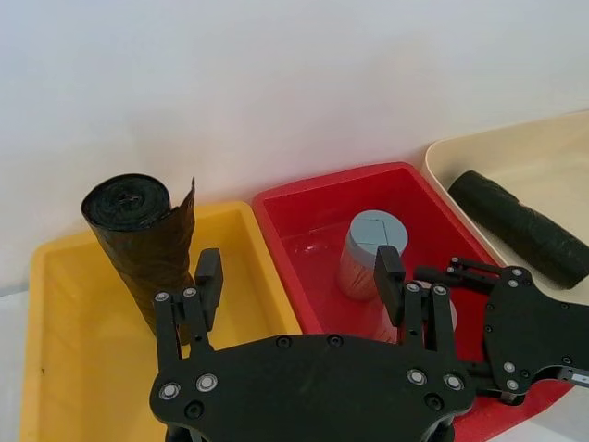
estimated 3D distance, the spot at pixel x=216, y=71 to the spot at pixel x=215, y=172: 94 millimetres
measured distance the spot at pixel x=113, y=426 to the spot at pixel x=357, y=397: 269 millimetres
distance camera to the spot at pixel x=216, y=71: 266 millimetres
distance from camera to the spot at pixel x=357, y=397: 97 millimetres
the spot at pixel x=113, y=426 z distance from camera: 282 millimetres
